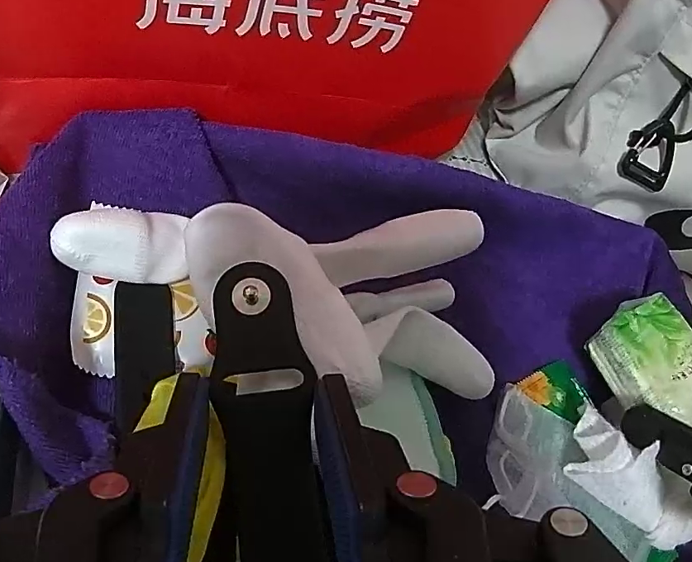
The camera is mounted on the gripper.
Q1. Determine whether the white glove at <352, 249> is positioned at a distance of less than 90mm from the camera. Reply YES or NO.
A1. NO.

Q2. What's the camera depth reading for the green tissue pack at <658, 356>? Reply in plain English.
A2. 196mm from the camera.

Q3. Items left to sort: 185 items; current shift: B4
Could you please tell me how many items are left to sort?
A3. 185 items

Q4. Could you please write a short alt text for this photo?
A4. Black mechanical parts and white glove-like shapes in front of a cloth, a bag and assorted packets.

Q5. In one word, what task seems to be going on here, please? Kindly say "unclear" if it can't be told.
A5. Unclear

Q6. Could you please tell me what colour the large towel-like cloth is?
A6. Purple

